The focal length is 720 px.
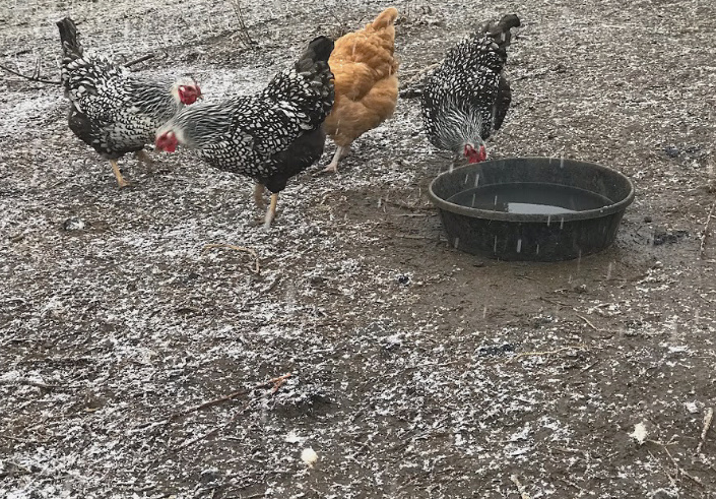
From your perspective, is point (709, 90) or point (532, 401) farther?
point (709, 90)

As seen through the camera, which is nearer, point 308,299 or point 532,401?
point 532,401

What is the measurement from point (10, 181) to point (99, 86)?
1.08 meters

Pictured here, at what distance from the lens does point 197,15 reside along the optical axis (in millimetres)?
9254

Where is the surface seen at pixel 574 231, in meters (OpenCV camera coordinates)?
(1.10, -0.09, 3.67)

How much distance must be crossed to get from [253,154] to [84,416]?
1863 mm

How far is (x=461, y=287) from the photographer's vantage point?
3.71m

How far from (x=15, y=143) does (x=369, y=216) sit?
3.31 m

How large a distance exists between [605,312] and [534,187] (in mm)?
1122

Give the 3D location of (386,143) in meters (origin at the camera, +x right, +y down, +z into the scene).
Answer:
(0.22, -0.82, 5.62)

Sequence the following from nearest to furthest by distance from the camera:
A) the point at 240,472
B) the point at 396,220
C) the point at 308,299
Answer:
the point at 240,472
the point at 308,299
the point at 396,220

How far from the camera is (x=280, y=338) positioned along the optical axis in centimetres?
344

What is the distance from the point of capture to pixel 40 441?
113 inches

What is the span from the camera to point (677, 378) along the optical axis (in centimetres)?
292

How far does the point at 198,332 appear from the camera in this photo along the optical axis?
3538 millimetres

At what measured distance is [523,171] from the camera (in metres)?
4.30

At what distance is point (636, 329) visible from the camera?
3256 millimetres

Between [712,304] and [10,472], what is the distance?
10.2 ft

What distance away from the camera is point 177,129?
4.33m

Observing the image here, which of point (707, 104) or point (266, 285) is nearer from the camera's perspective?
point (266, 285)

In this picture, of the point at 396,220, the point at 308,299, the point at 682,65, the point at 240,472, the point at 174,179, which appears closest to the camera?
the point at 240,472

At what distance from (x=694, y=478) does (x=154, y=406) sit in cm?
210

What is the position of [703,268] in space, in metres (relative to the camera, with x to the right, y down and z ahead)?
(1.76, 0.10, 3.67)
